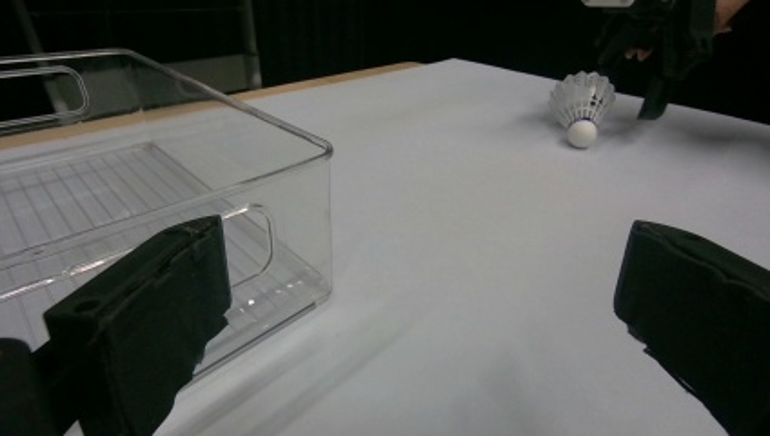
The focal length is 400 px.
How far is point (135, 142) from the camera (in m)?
0.34
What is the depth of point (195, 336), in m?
0.07
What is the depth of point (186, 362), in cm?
7.1
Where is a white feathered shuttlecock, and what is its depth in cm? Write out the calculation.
Location: (582, 102)
Edge pixels: (551, 93), (602, 117)
Apparent span = sqrt((602 - 551)^2 + (117 - 93)^2) = 56 px
Real span ≈ 5.9 cm
Distance from the camera = focal length * real span / apparent span = 400 * 5.9 / 56 = 42.1 cm
